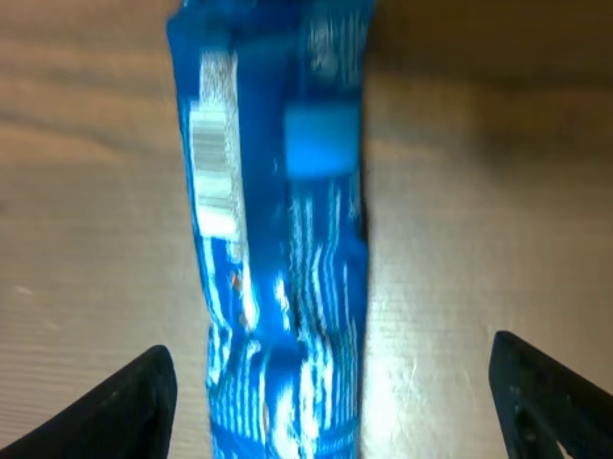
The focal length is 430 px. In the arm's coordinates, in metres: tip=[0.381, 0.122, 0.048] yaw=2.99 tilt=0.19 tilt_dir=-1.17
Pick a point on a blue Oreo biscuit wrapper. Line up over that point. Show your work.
Blue Oreo biscuit wrapper: pixel (265, 47)
Where the gripper would land: (333, 303)
Offset right in the image ≈ -0.017 m
Offset up in the image ≈ 0.072 m
Image right, in the arm's axes = (cos(yaw), sin(yaw)) = (cos(2.99), sin(2.99)) = (-0.989, 0.151)
Image up, in the arm's axes = (-sin(yaw), cos(yaw)) = (-0.151, -0.989)
Move = offset right × image right + offset up × image up = -0.017 × (-0.989, 0.151) + 0.072 × (-0.151, -0.989) = (0.006, -0.074) m
New position = tip + move = (0.381, 0.122) + (0.006, -0.074) = (0.387, 0.048) m
Distance to move = √(0.006² + (-0.074)²) = 0.074 m
Lined up already (within 0.02 m)? 0.074 ≥ 0.02, so no
